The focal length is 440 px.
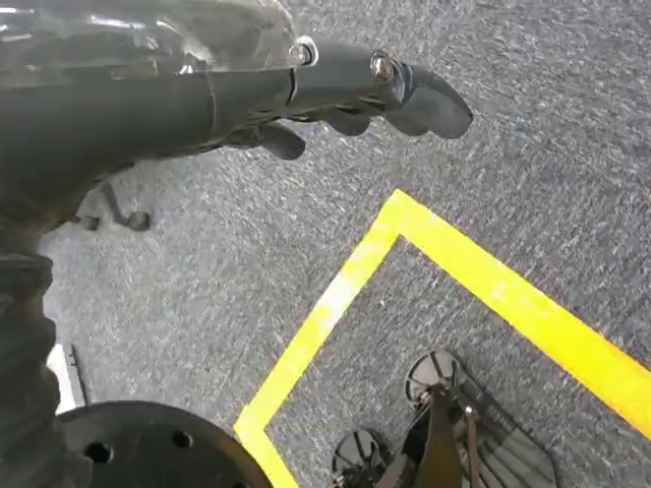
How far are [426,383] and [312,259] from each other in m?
0.206

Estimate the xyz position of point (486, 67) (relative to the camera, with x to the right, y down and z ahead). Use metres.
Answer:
(0.176, -0.192, 0.470)

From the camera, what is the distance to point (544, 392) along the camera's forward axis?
395mm

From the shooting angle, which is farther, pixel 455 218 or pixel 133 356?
pixel 133 356

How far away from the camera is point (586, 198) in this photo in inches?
15.74

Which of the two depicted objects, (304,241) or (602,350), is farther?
(304,241)

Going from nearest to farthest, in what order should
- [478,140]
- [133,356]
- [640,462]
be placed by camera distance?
[640,462]
[478,140]
[133,356]

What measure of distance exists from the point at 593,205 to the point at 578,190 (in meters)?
0.020

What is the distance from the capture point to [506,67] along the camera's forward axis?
45.9 centimetres

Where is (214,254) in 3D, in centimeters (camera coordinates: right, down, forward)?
(-16.0, 1.6, 65.0)

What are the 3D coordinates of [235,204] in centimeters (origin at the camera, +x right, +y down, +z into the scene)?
(-12.7, -5.6, 64.1)

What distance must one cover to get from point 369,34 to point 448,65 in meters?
0.124

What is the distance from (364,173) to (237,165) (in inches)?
8.37

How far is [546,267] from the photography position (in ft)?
1.345

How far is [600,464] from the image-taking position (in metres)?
0.363

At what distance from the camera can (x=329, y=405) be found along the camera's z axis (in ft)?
1.685

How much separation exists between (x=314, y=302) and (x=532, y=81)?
34.5 centimetres

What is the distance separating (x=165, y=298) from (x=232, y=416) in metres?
0.216

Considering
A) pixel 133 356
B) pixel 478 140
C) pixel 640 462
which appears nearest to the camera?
pixel 640 462

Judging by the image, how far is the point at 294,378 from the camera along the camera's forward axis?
0.544m

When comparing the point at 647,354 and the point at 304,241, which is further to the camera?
the point at 304,241

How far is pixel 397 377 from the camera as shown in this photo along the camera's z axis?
0.474 m

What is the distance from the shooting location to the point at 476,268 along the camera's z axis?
1.461 feet
